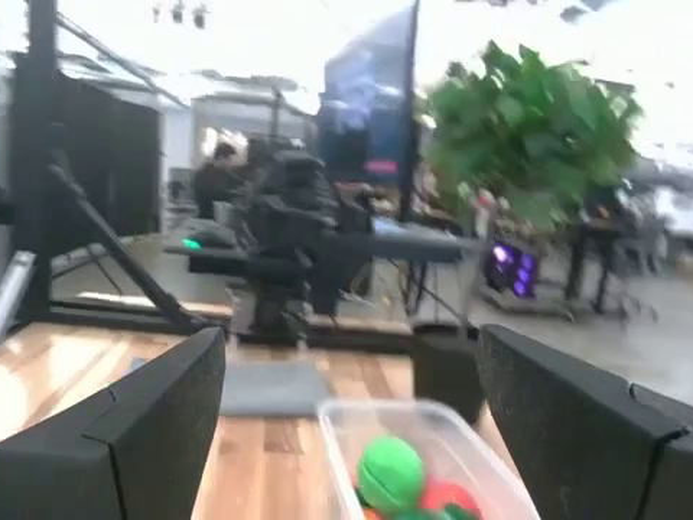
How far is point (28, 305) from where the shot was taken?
0.658 meters

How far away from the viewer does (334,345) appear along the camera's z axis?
0.755 meters

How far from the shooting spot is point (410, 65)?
1.016m

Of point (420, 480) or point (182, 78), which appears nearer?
point (420, 480)

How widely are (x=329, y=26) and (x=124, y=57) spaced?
198.0 cm

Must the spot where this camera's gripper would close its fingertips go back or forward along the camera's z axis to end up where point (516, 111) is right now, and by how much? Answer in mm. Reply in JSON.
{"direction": "forward", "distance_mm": 333}

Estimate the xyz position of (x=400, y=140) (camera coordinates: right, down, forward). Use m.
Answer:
(0.115, -0.258, 1.032)

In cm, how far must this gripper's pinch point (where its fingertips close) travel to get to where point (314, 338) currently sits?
64.5

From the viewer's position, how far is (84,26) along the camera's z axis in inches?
165.30

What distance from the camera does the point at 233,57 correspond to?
444.2 centimetres

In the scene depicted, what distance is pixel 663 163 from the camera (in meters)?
4.887

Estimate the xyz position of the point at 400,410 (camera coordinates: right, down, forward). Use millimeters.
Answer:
(46, 131, 410)

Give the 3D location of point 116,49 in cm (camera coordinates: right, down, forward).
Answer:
(-220.0, -200.8, 429.7)

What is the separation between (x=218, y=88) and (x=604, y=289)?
4.272 metres

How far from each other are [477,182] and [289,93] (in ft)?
14.511

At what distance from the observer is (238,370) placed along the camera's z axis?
22.84 inches

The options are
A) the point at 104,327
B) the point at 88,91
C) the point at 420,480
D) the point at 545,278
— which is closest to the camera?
the point at 420,480

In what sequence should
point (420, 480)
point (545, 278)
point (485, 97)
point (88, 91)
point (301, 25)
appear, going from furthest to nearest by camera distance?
point (545, 278), point (301, 25), point (88, 91), point (485, 97), point (420, 480)

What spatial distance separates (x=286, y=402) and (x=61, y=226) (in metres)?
0.441

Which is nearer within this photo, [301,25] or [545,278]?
[301,25]

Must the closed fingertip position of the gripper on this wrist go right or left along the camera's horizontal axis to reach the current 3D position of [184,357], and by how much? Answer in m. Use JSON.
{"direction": "left", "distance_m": 0.032}

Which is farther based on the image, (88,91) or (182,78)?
(182,78)

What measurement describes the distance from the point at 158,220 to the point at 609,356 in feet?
14.324

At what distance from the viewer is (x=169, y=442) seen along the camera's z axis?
0.238 ft

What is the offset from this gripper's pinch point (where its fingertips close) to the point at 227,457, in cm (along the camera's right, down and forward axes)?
(-11.5, 16.8, 32.5)

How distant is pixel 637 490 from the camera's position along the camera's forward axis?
6.4cm

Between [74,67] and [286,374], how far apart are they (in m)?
4.874
